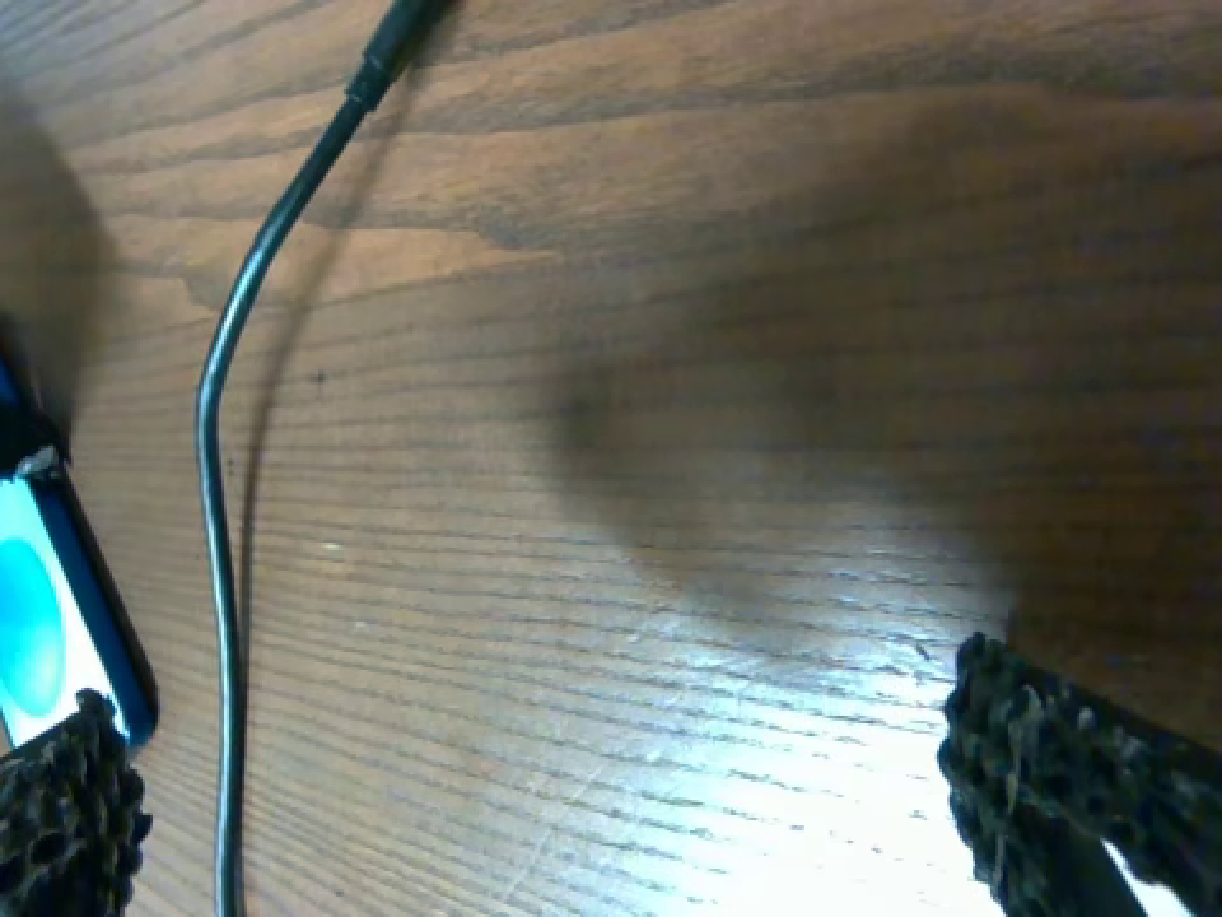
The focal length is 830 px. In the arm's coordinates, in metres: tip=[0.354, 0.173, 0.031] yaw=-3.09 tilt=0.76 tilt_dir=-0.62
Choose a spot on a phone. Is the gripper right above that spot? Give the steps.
Phone: pixel (52, 635)
Where the gripper would land: (676, 681)
Gap right in the picture ≈ -0.191 m
Gap up in the picture ≈ -0.016 m (measured parallel to the ground, though from here the point appears above the landing spot)
Picture right, in the arm's axes = (cos(yaw), sin(yaw)) = (cos(-3.09), sin(-3.09)) = (-0.999, -0.052)
Picture up, in the arm's axes = (-sin(yaw), cos(yaw)) = (0.052, -0.999)
Move = gap right × picture right + gap up × picture up = -0.191 × (-0.999, -0.052) + (-0.016) × (0.052, -0.999) = (0.190, 0.026) m
New position = tip + move = (0.354, 0.173) + (0.190, 0.026) = (0.544, 0.199) m
Length of the move = √(0.190² + 0.026²) = 0.192 m
Lined up (within 0.02 m)? 0.192 ≥ 0.02, so no
